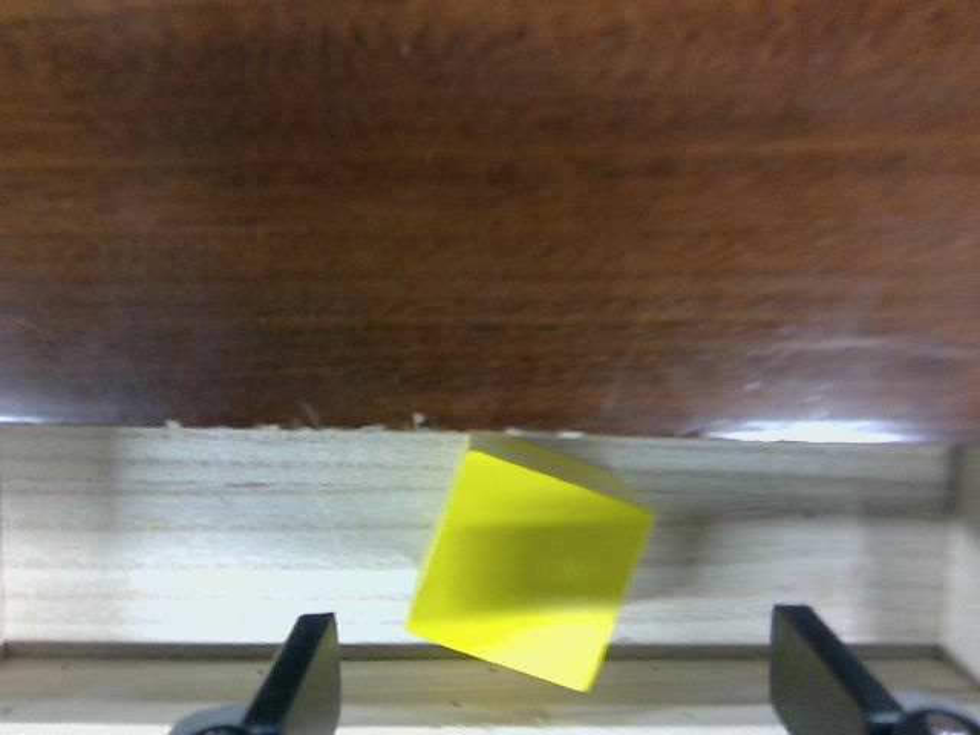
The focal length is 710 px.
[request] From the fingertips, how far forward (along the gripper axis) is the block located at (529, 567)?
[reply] 2.9 centimeters
